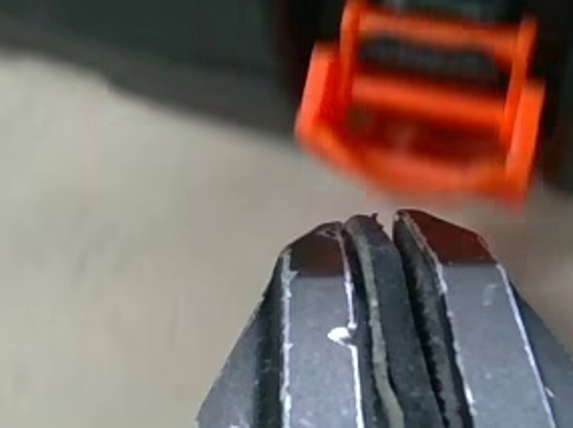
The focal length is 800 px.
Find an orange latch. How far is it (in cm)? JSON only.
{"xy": [423, 95], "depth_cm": 9.3}
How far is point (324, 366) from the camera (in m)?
0.06
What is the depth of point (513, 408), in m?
0.06
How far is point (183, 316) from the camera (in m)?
0.12
